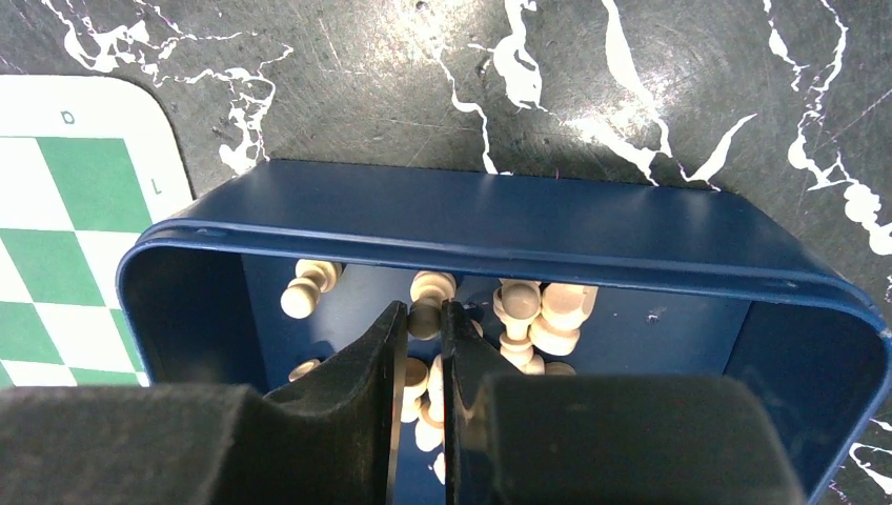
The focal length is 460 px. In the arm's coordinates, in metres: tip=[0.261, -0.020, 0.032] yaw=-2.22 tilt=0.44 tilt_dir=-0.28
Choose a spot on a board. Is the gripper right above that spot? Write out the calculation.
Board: at (94, 183)
Where the gripper would land: (423, 309)
Error right in the image: about -0.128 m
Error up in the image: about 0.031 m
Image right, in the arm's axes = (cos(yaw), sin(yaw)) = (cos(-2.22), sin(-2.22)) = (-0.605, -0.797)
Image up, in the arm's axes = (-sin(yaw), cos(yaw)) = (0.797, -0.605)
Move = error right * image right + error up * image up = -0.128 * (-0.605, -0.797) + 0.031 * (0.797, -0.605) = (0.102, 0.083) m
Target = tip + move = (0.261, -0.020) + (0.102, 0.083) = (0.363, 0.063) m
Length of the move = sqrt(0.102^2 + 0.083^2) = 0.132 m
Lined up (within 0.02 m)? 0.132 >= 0.02, so no
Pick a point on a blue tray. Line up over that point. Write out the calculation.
Blue tray: at (710, 315)
Where the gripper would land: (423, 309)
Error right in the image: about 0.098 m
Error up in the image: about -0.005 m
Image right, in the arm's axes = (cos(yaw), sin(yaw)) = (cos(-2.22), sin(-2.22)) = (-0.605, -0.797)
Image up, in the arm's axes = (-sin(yaw), cos(yaw)) = (0.797, -0.605)
Move = error right * image right + error up * image up = 0.098 * (-0.605, -0.797) + (-0.005) * (0.797, -0.605) = (-0.063, -0.075) m
Target = tip + move = (0.261, -0.020) + (-0.063, -0.075) = (0.198, -0.095) m
Length of the move = sqrt((-0.063)^2 + (-0.075)^2) = 0.098 m
Lined up before the move (within 0.02 m)? 0.098 >= 0.02, so no
